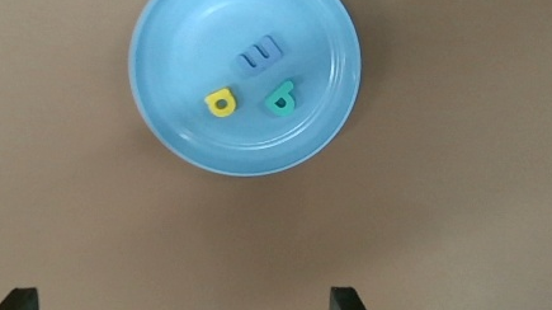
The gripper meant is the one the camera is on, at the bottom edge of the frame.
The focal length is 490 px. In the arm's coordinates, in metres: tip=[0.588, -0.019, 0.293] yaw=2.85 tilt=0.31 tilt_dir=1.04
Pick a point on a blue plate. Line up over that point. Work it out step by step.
Blue plate: pixel (189, 31)
Spot straight below the gripper: (229, 54)
Error right in the picture ~ -0.034 m
Error up in the picture ~ 0.021 m
Picture right, in the arm's axes = (cos(yaw), sin(yaw)) = (cos(2.85), sin(2.85)) = (-0.958, 0.287)
Picture up, in the arm's axes = (-sin(yaw), cos(yaw)) = (-0.287, -0.958)
Move = error right * picture right + error up * picture up = -0.034 * (-0.958, 0.287) + 0.021 * (-0.287, -0.958) = (0.027, -0.030) m
Goal = tip + move = (0.588, -0.019) + (0.027, -0.030) = (0.615, -0.049) m
Length of the move = sqrt(0.027**2 + (-0.030)**2) = 0.040 m
Lined up before moving (within 0.02 m)? 0.040 >= 0.02, so no
